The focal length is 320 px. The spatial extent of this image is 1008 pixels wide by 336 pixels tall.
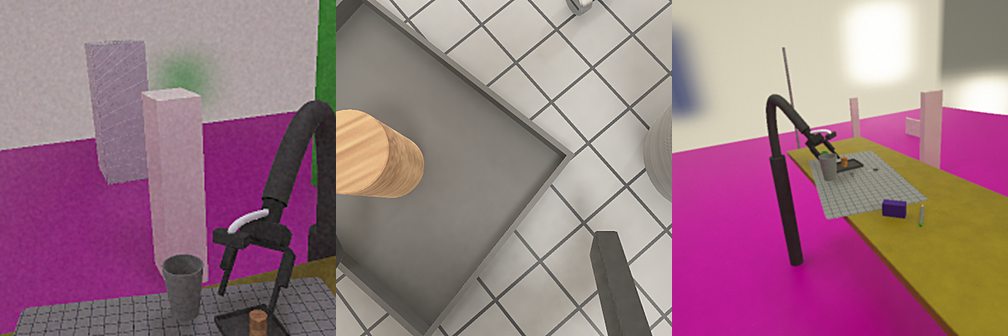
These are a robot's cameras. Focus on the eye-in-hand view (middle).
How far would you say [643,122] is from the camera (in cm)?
15.9

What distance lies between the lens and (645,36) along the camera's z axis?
0.541ft

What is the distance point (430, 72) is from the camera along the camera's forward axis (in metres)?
0.17

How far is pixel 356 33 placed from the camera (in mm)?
170

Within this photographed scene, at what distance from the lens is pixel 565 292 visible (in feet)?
0.50

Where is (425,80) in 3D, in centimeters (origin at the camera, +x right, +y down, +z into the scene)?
(-4.0, -4.5, 16.4)

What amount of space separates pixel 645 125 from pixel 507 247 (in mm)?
92

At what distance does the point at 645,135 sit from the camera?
0.16 meters

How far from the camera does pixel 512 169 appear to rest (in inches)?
6.16

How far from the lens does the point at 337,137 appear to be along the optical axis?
117 mm

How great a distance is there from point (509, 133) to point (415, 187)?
2.10 inches

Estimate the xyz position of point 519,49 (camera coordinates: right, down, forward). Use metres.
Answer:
(0.008, -0.062, 0.167)

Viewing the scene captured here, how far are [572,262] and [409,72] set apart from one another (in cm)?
12.6

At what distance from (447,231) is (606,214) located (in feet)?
0.25

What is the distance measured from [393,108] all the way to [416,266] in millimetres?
80

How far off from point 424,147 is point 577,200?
80mm

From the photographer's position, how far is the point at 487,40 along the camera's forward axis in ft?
0.55

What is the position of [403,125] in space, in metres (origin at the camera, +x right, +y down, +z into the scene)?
(-0.051, -0.021, 0.162)
